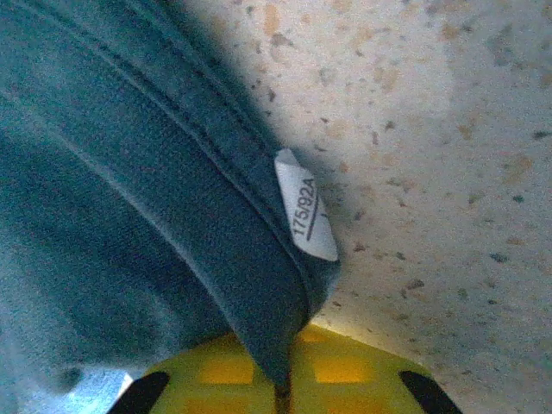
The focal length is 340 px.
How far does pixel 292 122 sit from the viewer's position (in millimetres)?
62

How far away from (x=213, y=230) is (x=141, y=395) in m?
0.03

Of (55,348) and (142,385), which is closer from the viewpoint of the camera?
(142,385)

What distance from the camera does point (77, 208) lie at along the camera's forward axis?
0.251ft

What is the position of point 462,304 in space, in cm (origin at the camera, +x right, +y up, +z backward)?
(3.5, -1.8, -6.2)

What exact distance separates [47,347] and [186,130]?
0.07m

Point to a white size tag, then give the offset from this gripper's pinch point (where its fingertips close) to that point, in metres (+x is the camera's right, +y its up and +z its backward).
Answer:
[306,208], offset (0.004, 0.035, 0.028)

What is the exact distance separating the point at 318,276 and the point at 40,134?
67 millimetres

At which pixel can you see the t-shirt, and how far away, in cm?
(173, 172), 6.0 cm

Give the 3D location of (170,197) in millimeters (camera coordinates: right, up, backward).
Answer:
(-19, 2, -60)

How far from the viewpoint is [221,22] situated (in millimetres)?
60

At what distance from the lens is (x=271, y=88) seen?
6.1 centimetres

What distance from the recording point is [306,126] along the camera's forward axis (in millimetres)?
61

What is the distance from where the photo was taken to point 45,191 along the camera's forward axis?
0.08m

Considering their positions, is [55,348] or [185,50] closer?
[185,50]

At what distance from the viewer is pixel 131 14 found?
0.06 metres

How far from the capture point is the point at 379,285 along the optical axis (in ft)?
0.23

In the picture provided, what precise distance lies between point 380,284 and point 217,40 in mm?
57
